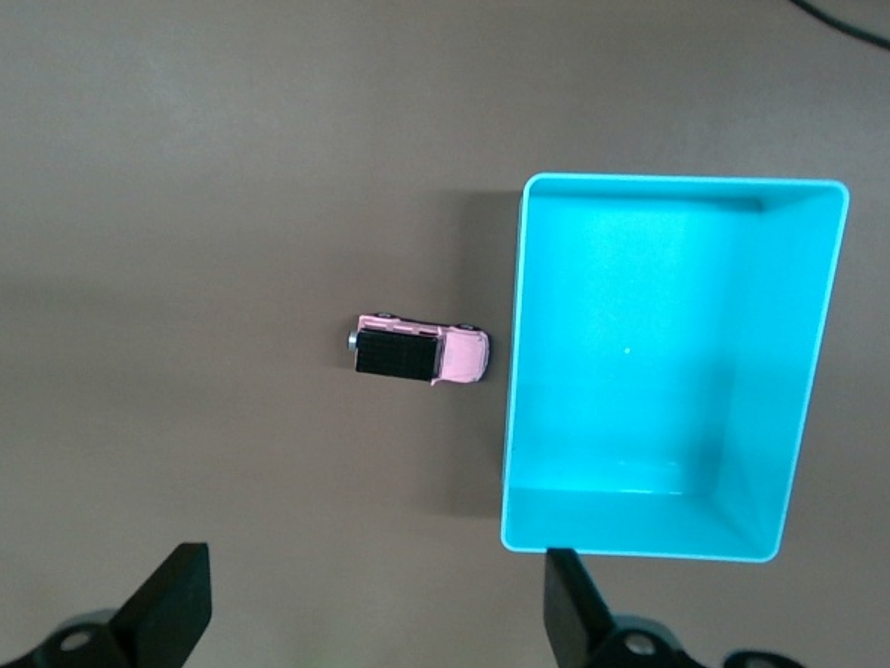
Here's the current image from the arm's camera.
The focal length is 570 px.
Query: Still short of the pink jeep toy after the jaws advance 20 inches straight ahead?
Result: no
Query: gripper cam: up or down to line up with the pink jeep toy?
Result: up
